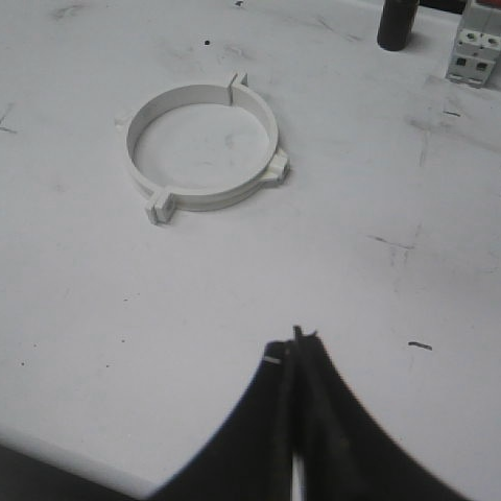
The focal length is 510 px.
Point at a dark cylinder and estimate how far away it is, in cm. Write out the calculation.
Position in the image: (398, 16)
Edge pixels: (381, 19), (411, 27)
Size in the image = sqrt((411 - 381)^2 + (27 - 19)^2) = 31 px
Actual size: about 2.8 cm
Distance from the camera = focal length * actual size / size in the image = 510 * 2.8 / 31 = 46.1 cm
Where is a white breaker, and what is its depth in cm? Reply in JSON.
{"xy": [485, 18], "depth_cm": 42.3}
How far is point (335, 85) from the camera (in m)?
0.46
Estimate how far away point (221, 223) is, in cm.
38.6
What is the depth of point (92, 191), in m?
0.40
